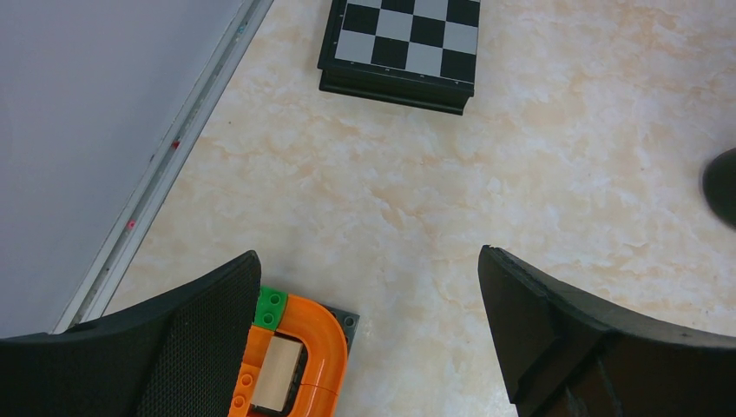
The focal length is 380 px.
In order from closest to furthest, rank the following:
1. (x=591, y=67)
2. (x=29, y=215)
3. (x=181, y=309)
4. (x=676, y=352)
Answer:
(x=676, y=352) → (x=181, y=309) → (x=29, y=215) → (x=591, y=67)

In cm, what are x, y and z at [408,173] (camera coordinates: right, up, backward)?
(3.5, 3.6, -38.4)

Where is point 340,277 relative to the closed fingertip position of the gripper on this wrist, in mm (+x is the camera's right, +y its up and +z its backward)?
(-31, -44, -199)

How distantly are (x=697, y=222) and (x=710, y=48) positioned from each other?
0.242 m

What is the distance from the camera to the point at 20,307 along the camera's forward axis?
317 mm

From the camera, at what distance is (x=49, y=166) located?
299 millimetres

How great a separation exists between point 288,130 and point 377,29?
5.52 inches

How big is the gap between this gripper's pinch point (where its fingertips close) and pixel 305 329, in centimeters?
18.6

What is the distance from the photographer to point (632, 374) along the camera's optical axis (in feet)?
0.205

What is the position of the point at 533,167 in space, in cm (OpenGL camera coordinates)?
(16.9, 4.4, -39.7)

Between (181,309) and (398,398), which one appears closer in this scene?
(181,309)

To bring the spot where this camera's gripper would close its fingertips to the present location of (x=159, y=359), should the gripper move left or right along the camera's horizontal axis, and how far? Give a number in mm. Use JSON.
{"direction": "left", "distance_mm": 44}

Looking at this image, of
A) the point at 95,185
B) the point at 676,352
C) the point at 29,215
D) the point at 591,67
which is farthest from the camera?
the point at 591,67

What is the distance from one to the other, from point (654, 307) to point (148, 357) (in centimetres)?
43.7

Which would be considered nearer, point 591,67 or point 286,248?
point 286,248

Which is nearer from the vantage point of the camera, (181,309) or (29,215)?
(181,309)

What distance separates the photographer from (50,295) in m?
0.343

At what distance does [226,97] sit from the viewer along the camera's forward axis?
1.290ft

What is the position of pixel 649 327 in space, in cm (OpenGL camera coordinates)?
(5.4, -2.3, -7.2)

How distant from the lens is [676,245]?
38.4 cm

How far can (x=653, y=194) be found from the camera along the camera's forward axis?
0.399m

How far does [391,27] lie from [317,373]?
33.9 cm

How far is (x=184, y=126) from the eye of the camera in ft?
1.378

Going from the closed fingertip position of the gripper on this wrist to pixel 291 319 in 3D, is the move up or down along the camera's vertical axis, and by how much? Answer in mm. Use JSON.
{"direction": "down", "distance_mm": 72}

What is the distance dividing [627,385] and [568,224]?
0.354 metres

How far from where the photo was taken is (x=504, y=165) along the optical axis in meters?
0.395

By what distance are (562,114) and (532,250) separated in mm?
166
